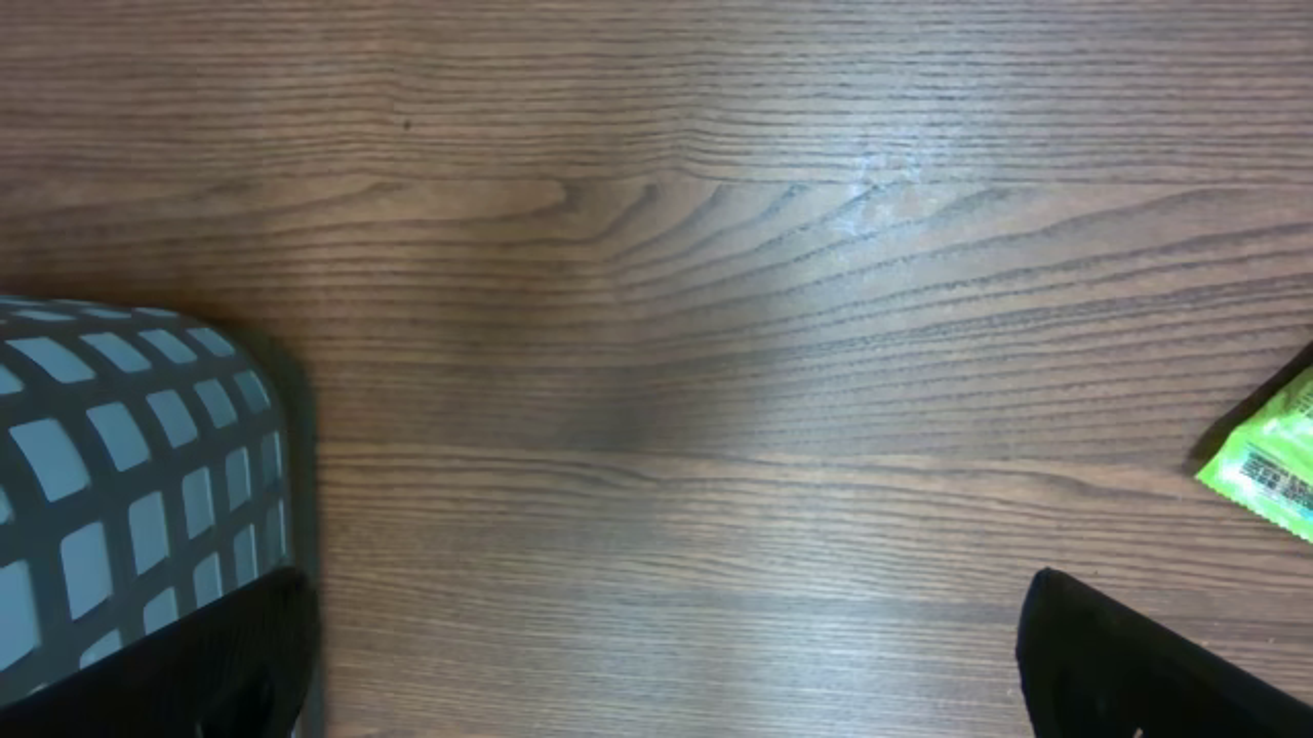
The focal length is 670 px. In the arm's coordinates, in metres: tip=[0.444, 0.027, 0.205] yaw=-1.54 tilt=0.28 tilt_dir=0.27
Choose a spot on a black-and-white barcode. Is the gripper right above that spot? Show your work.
Black-and-white barcode: at (1275, 478)
Going straight down, the gripper lands at: (689, 361)
Gap right in the picture ≈ 0.241 m
Gap up in the picture ≈ -0.039 m
Picture right, in the arm's axes = (cos(yaw), sin(yaw)) = (cos(-1.54), sin(-1.54)) = (0.031, -1.000)
Picture up, in the arm's axes = (-sin(yaw), cos(yaw)) = (1.000, 0.031)
Move = gap right * picture right + gap up * picture up = 0.241 * (0.031, -1.000) + (-0.039) * (1.000, 0.031) = (-0.032, -0.242) m
Goal = tip + move = (0.444, 0.027) + (-0.032, -0.242) = (0.412, -0.215) m
Length of the move = sqrt((-0.032)^2 + (-0.242)^2) = 0.244 m
Lined up (within 0.02 m)? 0.244 >= 0.02, so no
